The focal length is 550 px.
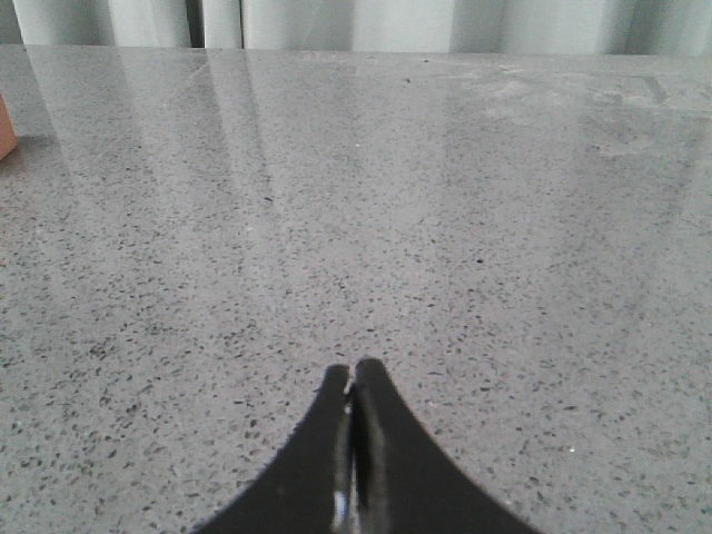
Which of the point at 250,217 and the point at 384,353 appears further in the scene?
the point at 250,217

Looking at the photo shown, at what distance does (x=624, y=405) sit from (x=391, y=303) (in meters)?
0.09

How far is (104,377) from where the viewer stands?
0.649 ft

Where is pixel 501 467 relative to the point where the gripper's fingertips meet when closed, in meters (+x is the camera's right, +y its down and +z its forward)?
(0.042, 0.033, 0.051)

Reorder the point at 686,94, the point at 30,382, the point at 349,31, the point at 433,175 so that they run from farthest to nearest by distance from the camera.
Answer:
the point at 349,31
the point at 686,94
the point at 433,175
the point at 30,382

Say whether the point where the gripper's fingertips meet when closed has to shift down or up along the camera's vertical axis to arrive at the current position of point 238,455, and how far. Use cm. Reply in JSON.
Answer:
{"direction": "down", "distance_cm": 3.0}

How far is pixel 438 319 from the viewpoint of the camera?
0.738 feet

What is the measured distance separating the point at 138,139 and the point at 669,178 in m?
0.35

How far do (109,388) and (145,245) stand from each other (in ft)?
0.32

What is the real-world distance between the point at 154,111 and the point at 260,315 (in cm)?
28.5

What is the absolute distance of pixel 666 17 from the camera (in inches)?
23.08

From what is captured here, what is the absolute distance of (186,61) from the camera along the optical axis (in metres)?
0.57

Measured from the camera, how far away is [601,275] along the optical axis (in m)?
0.25

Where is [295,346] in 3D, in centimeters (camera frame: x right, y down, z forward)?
(-2.2, 3.6, 21.1)

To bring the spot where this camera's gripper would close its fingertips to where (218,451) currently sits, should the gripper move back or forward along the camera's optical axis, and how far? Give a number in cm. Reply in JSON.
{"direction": "forward", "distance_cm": 5.5}

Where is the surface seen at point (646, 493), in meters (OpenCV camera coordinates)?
(0.085, 0.069, 0.160)

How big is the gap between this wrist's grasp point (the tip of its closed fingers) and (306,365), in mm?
89

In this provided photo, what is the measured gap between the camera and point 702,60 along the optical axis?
57.8cm

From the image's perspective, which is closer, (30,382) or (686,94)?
(30,382)

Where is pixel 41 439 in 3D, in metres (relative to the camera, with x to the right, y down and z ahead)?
(-0.099, 0.059, 0.175)

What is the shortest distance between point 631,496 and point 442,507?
124mm

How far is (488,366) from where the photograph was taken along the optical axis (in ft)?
0.66

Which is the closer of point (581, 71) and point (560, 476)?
point (560, 476)

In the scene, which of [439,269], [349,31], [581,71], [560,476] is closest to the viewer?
[560,476]

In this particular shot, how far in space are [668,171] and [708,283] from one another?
0.410 feet

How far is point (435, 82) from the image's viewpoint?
51.4 cm

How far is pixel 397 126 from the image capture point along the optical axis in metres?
0.42
